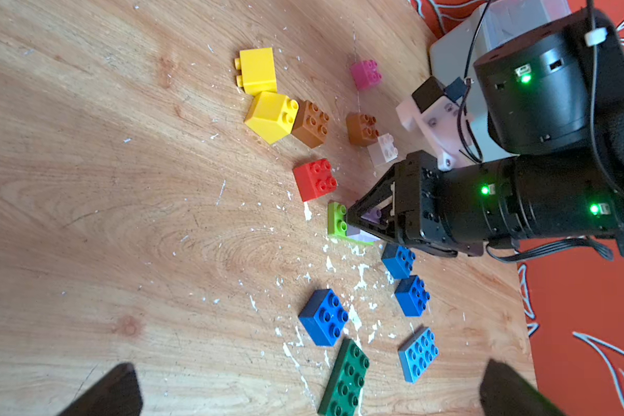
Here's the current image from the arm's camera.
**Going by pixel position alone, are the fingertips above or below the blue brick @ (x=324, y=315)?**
below

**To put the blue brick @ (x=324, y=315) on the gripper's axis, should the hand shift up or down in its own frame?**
down

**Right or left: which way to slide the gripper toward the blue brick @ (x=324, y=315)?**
right

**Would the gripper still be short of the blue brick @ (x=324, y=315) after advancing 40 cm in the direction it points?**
no

